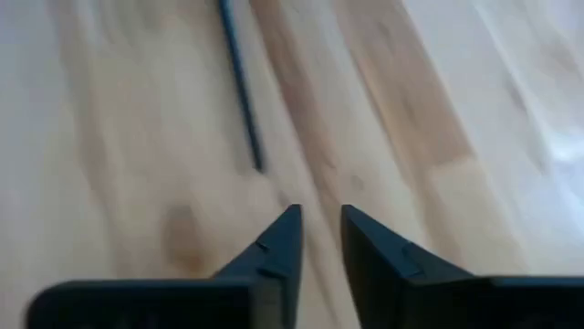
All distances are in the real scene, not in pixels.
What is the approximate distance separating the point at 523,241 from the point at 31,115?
0.24m

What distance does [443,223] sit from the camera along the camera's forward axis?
0.14m

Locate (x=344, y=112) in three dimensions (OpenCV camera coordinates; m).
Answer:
(0.024, -0.027, 0.153)

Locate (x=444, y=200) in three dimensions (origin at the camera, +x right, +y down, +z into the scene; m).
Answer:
(0.073, 0.018, 0.148)

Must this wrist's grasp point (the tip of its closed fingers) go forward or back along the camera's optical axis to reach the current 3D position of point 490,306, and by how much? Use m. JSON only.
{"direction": "back", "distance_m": 0.072}

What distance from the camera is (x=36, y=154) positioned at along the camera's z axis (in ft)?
0.44

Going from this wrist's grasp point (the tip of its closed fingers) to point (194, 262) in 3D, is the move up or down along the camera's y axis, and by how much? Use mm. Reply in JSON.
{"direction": "down", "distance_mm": 24}

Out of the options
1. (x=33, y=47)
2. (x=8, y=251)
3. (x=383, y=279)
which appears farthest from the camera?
(x=33, y=47)

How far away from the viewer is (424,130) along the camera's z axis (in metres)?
0.15

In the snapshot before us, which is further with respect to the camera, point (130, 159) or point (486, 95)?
point (486, 95)

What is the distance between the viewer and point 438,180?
0.15m

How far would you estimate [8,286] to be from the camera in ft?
0.40

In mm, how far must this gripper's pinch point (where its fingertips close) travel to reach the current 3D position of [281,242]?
39

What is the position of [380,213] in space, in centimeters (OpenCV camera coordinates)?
(4.0, 2.3, 14.3)

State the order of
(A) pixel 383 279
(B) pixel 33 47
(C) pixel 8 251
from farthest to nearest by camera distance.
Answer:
(B) pixel 33 47
(C) pixel 8 251
(A) pixel 383 279

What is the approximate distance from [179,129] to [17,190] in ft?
0.24

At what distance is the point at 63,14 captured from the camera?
15.0 cm

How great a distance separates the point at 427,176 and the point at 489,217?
3.7 centimetres

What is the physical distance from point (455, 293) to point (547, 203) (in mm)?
153

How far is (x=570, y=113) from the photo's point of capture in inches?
6.55

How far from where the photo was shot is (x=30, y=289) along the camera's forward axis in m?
0.12

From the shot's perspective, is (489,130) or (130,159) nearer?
(130,159)

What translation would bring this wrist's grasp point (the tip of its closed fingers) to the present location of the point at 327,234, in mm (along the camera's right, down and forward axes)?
(3, 14, 29)

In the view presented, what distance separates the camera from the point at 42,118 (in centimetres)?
13.7

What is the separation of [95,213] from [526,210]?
0.683 ft

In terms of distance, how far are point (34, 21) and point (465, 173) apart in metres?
0.23

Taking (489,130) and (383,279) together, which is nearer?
(383,279)
